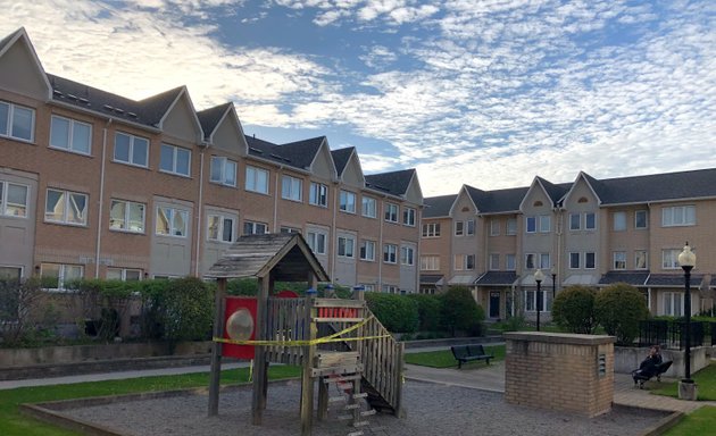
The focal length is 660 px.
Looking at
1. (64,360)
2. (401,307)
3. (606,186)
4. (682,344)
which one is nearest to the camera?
(64,360)

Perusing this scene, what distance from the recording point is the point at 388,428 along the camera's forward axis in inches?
484

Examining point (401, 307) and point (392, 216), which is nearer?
point (401, 307)

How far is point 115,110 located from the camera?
100 feet

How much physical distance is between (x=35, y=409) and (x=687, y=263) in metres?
16.0

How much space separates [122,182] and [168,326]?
36.1ft

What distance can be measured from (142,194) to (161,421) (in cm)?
2089

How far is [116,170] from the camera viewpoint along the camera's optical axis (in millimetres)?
30047

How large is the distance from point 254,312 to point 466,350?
43.2ft

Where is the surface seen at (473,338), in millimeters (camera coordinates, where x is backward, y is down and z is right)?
(-35094, 6441, 6139)

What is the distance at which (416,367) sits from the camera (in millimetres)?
23219

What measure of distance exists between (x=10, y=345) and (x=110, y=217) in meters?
12.4

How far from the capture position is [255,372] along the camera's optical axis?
1220 cm

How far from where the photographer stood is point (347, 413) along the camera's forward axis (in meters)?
13.2

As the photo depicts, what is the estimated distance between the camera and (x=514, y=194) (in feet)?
208

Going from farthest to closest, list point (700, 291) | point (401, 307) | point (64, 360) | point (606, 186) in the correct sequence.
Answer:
1. point (606, 186)
2. point (700, 291)
3. point (401, 307)
4. point (64, 360)

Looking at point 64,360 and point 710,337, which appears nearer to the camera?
point 64,360

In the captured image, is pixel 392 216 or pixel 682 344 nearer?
pixel 682 344

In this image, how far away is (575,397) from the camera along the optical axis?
14.2 m

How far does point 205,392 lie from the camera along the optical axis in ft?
50.3

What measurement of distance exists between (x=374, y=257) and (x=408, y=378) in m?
27.5

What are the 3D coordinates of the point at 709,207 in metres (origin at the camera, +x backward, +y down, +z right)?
(-48.31, -0.79, 25.77)

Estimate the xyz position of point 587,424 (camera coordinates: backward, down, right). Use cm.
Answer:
(-1335, 418, 464)
